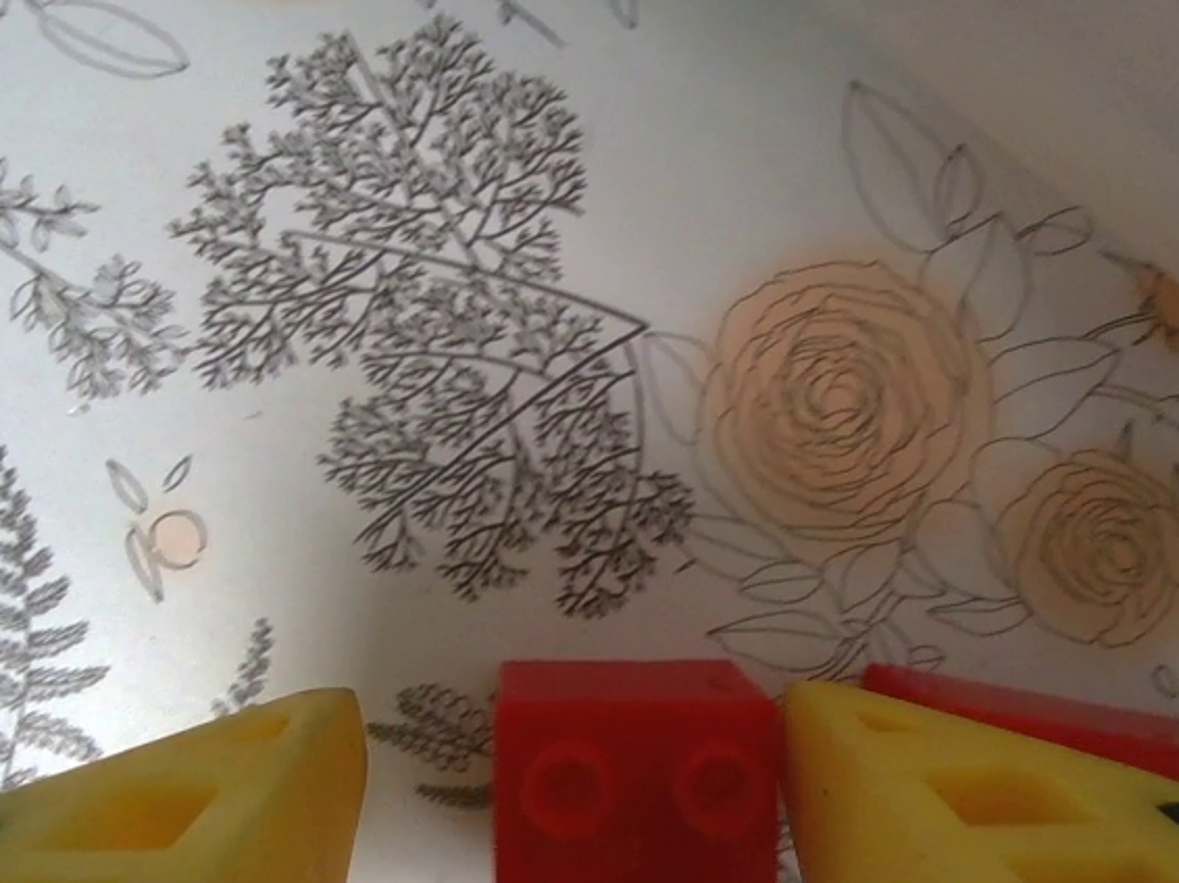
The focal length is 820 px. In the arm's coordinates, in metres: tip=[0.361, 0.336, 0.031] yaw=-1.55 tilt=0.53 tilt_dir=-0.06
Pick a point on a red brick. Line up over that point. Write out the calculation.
Red brick: at (630, 790)
Going straight down, the gripper lands at: (572, 723)
Error right in the image ≈ 0.006 m
Error up in the image ≈ -0.005 m
Image right, in the arm's axes = (cos(yaw), sin(yaw)) = (cos(-1.55), sin(-1.55)) = (0.021, -1.000)
Image up, in the arm's axes = (-sin(yaw), cos(yaw)) = (1.000, 0.021)
Move = error right · image right + error up · image up = 0.006 · (0.021, -1.000) + (-0.005) · (1.000, 0.021) = (-0.005, -0.006) m
Goal = tip + move = (0.361, 0.336) + (-0.005, -0.006) = (0.356, 0.330) m
Length of the move = √((-0.005)² + (-0.006)²) = 0.008 m
Already lined up (within 0.02 m)? 0.008 < 0.02, so yes
